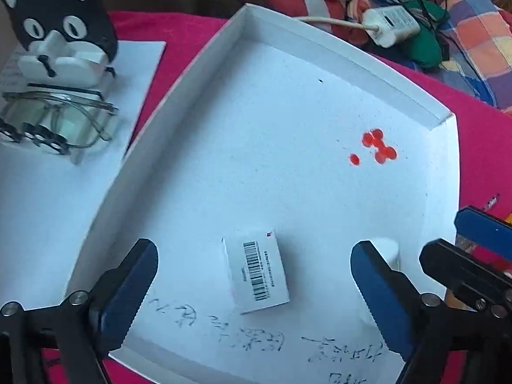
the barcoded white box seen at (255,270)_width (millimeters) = 32
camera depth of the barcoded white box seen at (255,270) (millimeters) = 153
